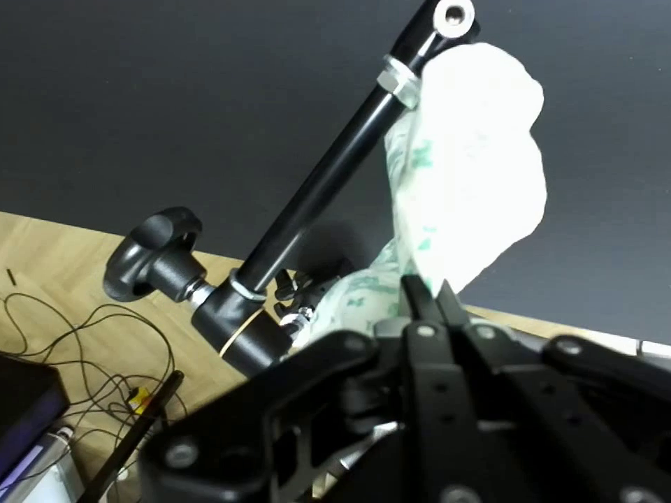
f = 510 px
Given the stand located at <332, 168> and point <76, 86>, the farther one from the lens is point <76, 86>.
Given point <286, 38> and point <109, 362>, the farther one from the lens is point <109, 362>.
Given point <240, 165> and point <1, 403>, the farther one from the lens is point <1, 403>.
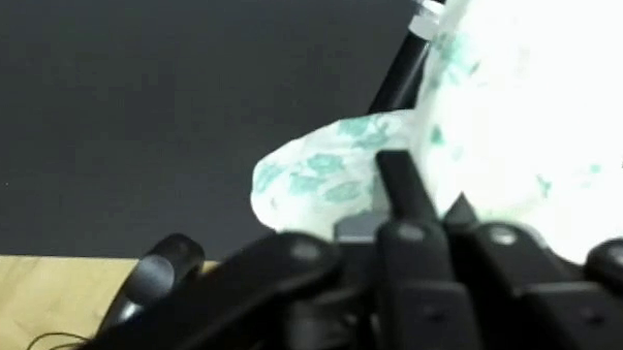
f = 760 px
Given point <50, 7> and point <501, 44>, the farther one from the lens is point <50, 7>.
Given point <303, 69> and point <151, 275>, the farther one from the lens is point <303, 69>.
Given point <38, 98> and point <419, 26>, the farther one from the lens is point <38, 98>.
